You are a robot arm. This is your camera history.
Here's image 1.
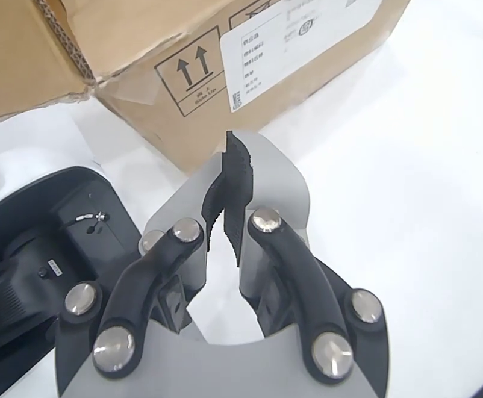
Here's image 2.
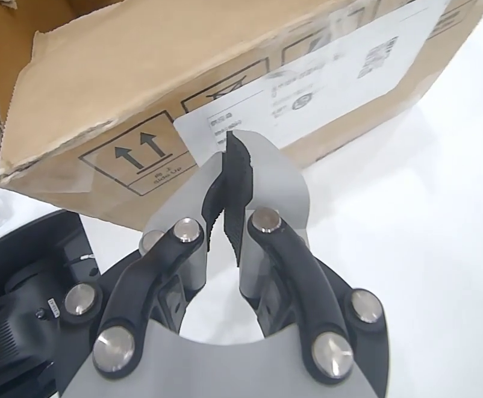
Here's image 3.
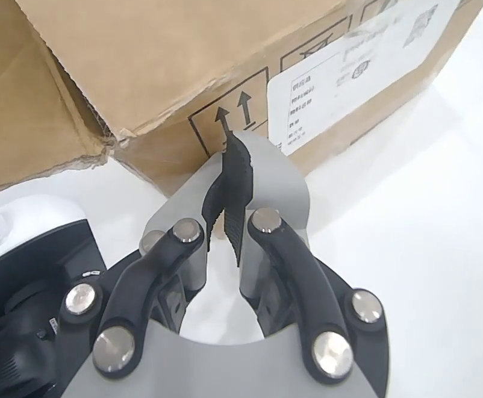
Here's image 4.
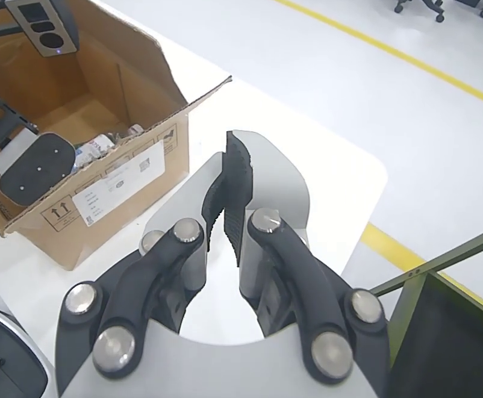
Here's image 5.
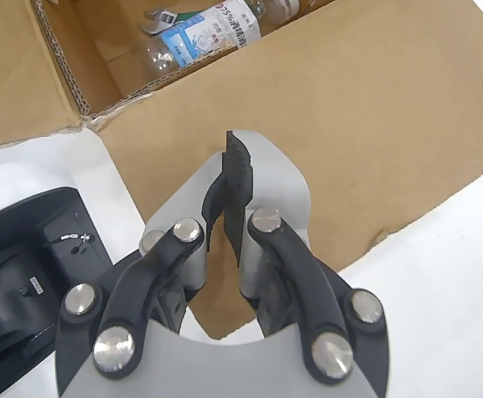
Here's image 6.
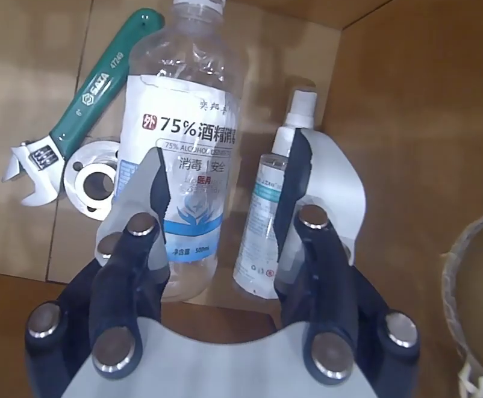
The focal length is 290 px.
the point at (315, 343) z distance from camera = 62 mm
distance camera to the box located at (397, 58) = 133 mm
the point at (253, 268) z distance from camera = 190 mm
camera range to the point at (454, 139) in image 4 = 1558 mm
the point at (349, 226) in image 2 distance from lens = 217 mm
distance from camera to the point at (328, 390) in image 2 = 59 mm
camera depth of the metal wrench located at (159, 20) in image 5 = 319 mm
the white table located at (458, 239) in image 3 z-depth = 207 mm
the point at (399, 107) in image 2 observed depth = 211 mm
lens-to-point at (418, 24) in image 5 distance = 149 mm
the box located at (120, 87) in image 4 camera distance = 448 mm
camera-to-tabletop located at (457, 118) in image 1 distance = 245 mm
